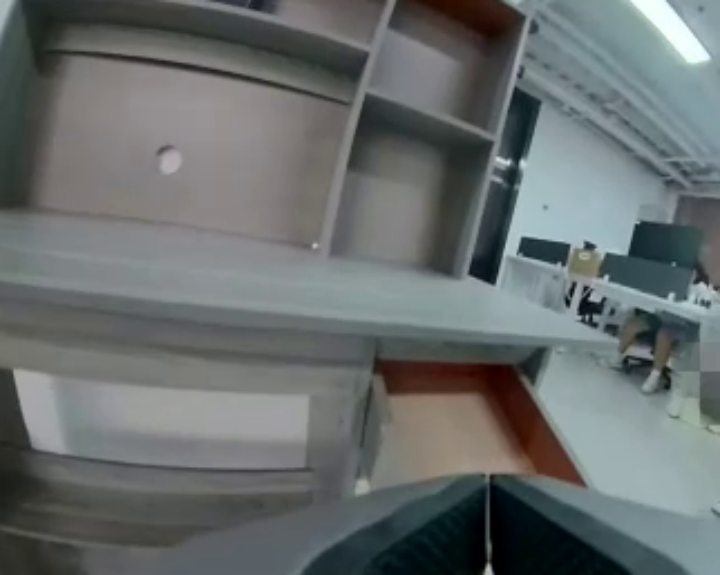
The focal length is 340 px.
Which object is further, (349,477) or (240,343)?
(349,477)

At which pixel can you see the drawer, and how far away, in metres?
(452,428), 0.287 metres

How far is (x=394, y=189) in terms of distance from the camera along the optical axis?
0.57m

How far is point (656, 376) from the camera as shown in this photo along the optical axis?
161.2cm

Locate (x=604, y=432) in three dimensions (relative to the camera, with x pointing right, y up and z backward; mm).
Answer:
(1080, -682, -1175)

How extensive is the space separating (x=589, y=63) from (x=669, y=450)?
2.85 m

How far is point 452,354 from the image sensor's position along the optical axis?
28.3 centimetres

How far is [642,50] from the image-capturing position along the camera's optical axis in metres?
1.64

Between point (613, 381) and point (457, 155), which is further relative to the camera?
point (613, 381)

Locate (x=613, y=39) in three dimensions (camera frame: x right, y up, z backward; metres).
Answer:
(1.648, 1.924, -1.709)

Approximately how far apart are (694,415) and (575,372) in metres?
0.84

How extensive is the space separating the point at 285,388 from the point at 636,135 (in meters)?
4.42

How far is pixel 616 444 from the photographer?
1.08 meters

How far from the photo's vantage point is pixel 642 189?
3266mm

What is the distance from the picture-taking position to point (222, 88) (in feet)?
1.61

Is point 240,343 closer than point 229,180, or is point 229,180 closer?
point 240,343

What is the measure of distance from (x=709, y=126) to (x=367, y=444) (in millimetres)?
4019

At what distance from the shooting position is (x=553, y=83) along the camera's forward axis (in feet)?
8.57
